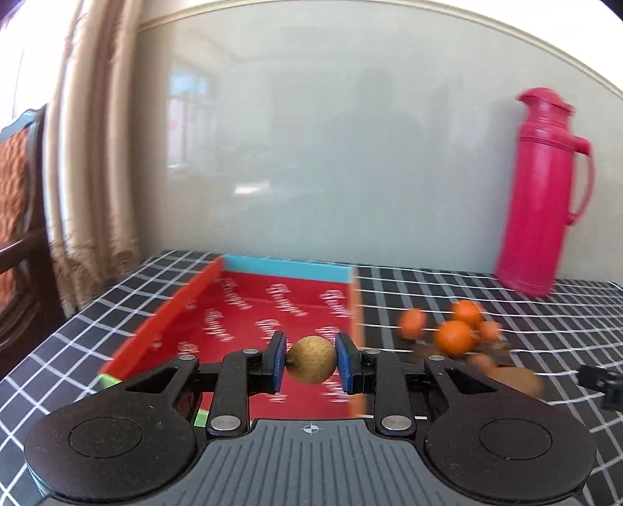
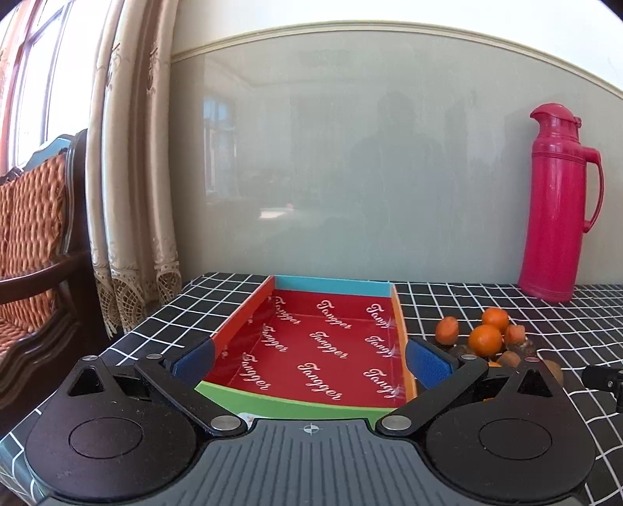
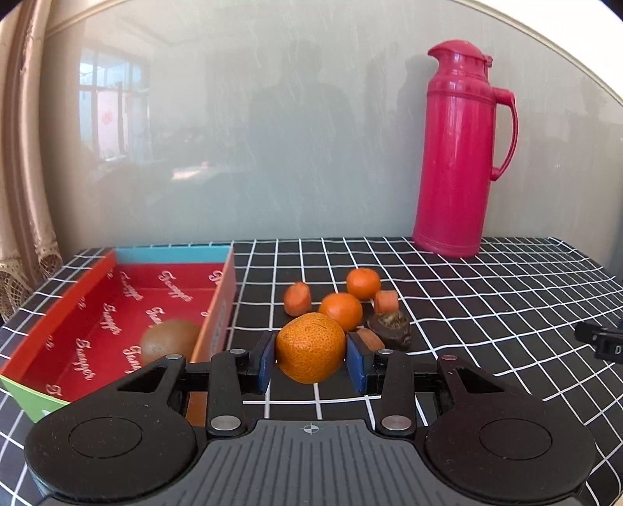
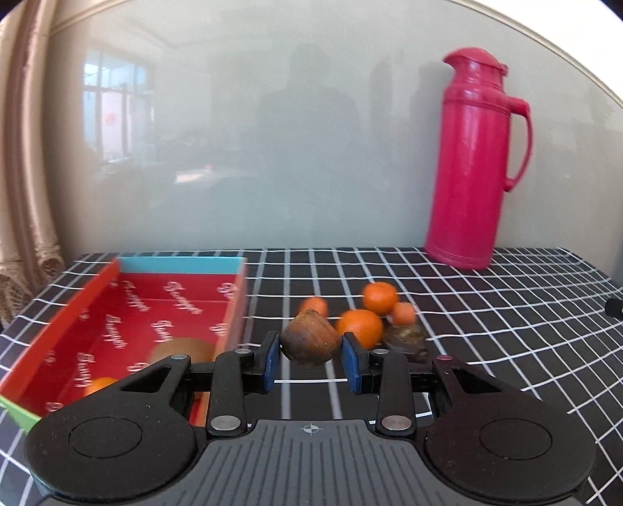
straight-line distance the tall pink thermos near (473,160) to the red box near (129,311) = 53 cm.
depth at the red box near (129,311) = 30 cm.
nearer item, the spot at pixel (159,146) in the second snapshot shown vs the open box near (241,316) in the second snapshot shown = The open box near (241,316) in the second snapshot shown.
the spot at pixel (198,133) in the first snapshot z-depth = 51 cm.
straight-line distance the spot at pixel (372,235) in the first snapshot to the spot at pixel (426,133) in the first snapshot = 22 cm.
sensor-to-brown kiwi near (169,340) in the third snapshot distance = 20 cm.
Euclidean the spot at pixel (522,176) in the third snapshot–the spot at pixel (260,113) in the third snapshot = 60 cm.
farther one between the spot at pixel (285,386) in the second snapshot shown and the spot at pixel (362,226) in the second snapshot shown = The spot at pixel (362,226) in the second snapshot shown.
